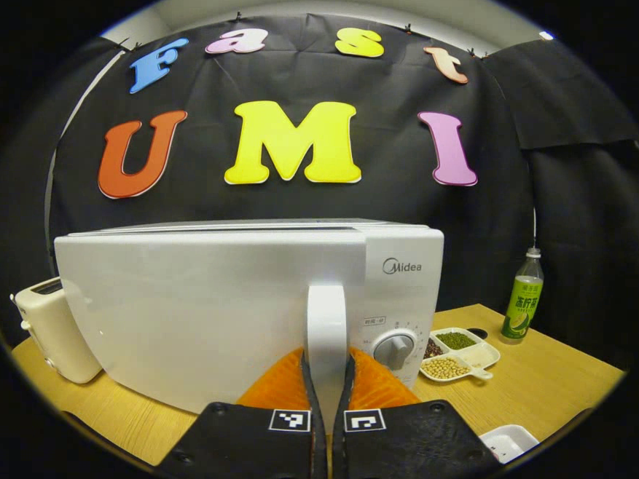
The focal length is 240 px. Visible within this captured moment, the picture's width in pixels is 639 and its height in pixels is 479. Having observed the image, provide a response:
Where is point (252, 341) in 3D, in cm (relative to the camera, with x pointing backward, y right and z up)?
(-13.7, -4.6, -7.6)

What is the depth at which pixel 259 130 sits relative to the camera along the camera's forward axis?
533mm

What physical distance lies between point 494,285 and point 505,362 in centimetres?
47.3

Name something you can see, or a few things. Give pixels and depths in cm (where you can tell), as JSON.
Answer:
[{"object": "cream toaster", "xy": [52, 332]}, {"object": "microwave oven", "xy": [248, 303], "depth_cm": 13.5}, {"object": "door", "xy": [203, 311], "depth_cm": 13.3}, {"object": "green drink bottle", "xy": [521, 298], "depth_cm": 27.1}, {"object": "table", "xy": [562, 384]}, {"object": "control knob", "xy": [396, 346], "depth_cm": 15.1}]

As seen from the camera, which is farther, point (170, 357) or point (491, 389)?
point (491, 389)

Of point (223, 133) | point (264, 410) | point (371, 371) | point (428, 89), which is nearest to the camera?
point (264, 410)

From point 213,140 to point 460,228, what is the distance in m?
0.738

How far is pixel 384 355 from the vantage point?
6.13 inches

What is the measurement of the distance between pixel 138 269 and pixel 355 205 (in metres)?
0.507

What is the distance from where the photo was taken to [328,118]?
0.559 metres

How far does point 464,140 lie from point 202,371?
0.874 metres

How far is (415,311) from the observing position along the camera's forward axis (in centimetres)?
15.9

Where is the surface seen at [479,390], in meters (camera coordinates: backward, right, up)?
(-0.190, 0.209, -0.226)

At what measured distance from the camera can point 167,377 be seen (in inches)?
5.35

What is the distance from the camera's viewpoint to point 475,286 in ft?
1.980

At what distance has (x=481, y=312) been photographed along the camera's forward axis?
431 mm

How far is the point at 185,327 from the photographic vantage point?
0.435 ft

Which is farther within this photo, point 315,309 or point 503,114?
point 503,114
